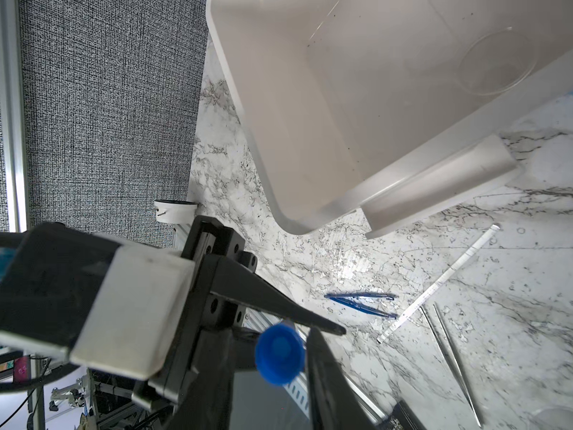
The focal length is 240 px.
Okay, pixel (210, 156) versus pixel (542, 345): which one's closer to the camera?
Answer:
Should be pixel (542, 345).
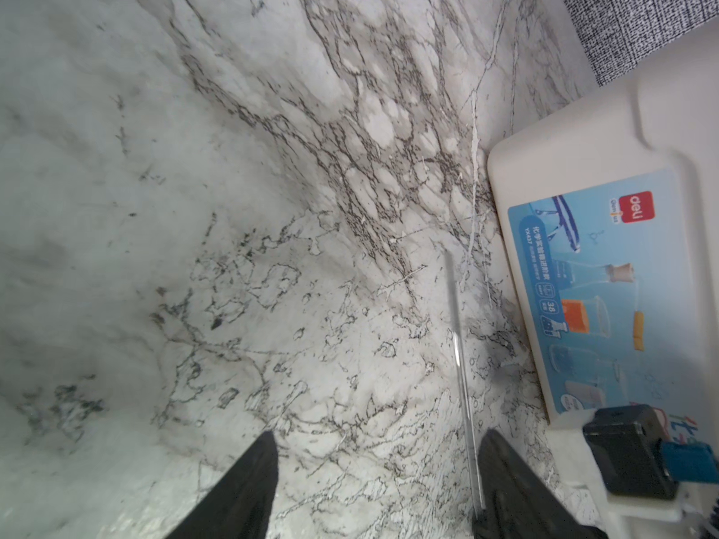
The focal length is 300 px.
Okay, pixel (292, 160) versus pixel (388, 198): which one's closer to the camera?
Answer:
Should be pixel (292, 160).
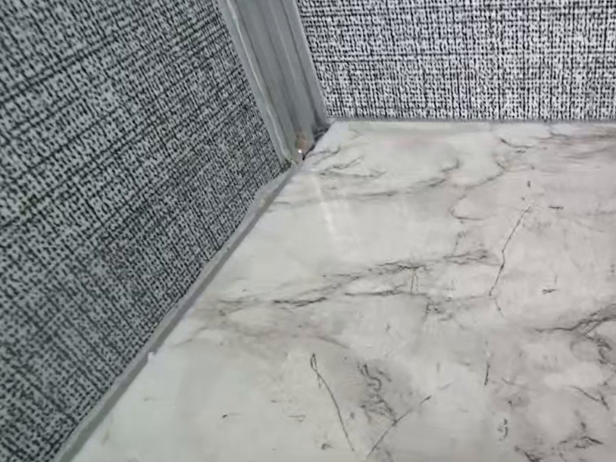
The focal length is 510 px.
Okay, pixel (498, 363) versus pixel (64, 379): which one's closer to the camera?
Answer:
Should be pixel (498, 363).
